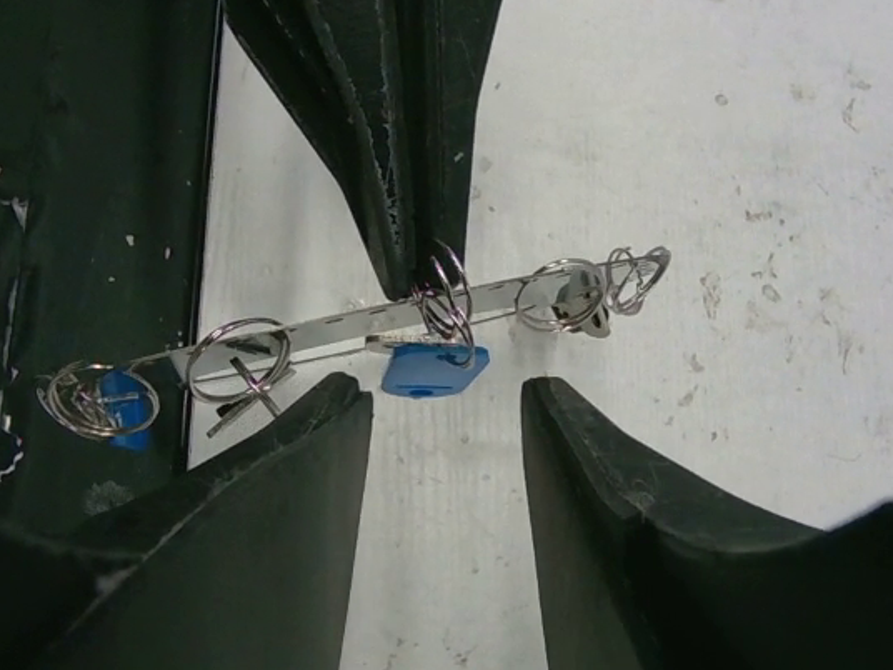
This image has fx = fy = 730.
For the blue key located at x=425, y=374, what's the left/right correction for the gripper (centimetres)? 0.4 cm left
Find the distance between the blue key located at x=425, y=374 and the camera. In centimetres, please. 16.6 cm
